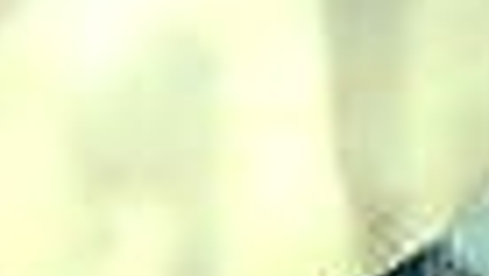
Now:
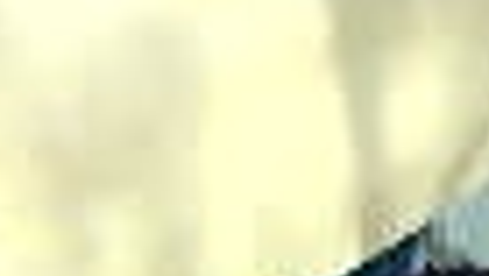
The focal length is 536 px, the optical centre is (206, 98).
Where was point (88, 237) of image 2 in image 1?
[117, 263]
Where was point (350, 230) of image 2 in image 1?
[352, 258]
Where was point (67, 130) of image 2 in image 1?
[99, 173]
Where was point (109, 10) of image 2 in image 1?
[135, 70]
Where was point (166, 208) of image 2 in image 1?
[186, 238]
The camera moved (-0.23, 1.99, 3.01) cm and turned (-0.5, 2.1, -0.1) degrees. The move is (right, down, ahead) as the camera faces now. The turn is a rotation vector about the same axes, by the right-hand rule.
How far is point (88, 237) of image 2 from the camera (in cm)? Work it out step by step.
In image 1: (117, 263)
Lens distortion: too large to triangulate
Depth by eye ≈ 24.1 cm
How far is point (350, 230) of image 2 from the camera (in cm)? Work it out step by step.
In image 1: (352, 258)
Lens distortion: too large to triangulate
Depth by eye ≈ 33.5 cm
